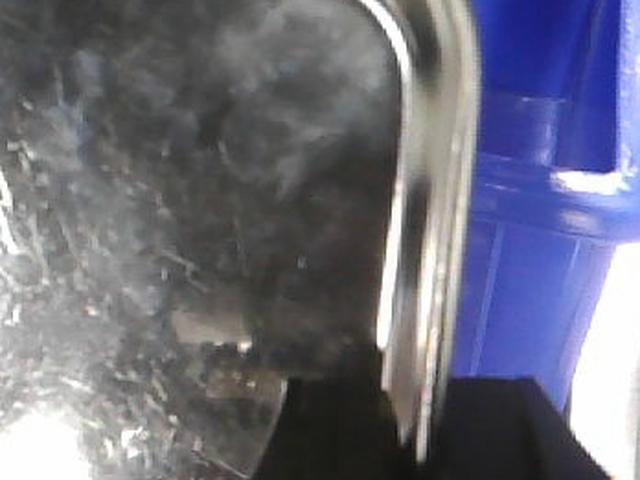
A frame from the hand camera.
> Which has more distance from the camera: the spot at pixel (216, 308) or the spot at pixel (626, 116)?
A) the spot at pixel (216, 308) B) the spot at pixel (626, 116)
B
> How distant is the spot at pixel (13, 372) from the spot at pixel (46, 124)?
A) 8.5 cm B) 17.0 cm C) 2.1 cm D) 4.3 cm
D
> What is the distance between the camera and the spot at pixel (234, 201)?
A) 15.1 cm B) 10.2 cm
A
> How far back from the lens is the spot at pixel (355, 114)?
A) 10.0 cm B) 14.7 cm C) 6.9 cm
B
